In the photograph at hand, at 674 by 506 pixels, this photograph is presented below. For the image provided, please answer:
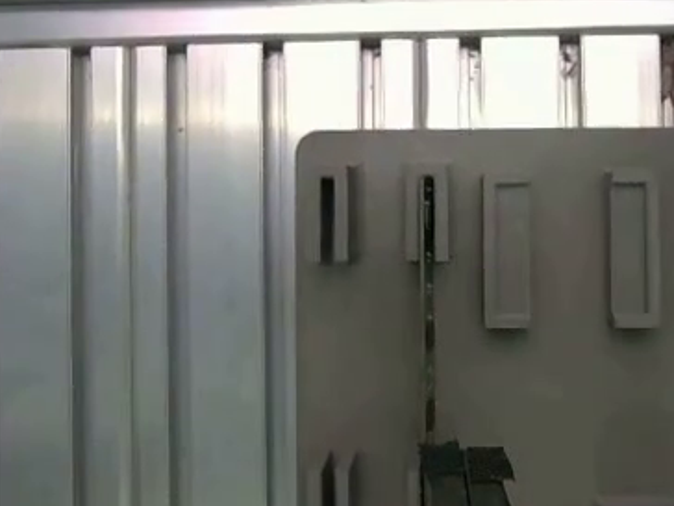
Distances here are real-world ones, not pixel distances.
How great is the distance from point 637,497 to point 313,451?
0.126 metres

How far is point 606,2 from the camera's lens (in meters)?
0.276

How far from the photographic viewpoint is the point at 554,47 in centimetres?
28.0

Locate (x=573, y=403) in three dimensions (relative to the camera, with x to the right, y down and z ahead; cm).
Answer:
(9.1, 5.7, 27.9)

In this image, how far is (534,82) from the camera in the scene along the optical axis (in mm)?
282

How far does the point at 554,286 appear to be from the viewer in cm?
27.7

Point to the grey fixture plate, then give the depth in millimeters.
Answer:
(563, 403), 280 millimeters

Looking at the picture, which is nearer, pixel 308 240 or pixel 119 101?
pixel 308 240

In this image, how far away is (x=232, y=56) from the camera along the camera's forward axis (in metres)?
0.299

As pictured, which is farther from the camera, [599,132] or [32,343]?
[32,343]

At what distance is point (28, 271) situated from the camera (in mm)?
315

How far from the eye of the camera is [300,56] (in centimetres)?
29.5

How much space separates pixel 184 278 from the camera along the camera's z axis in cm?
30.7

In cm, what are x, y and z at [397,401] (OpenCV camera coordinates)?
(2.4, 5.7, 29.0)

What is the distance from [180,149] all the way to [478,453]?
194 millimetres

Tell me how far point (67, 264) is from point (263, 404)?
9.9 centimetres

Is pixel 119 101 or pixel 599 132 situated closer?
pixel 599 132

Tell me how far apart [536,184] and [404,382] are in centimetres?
9.2
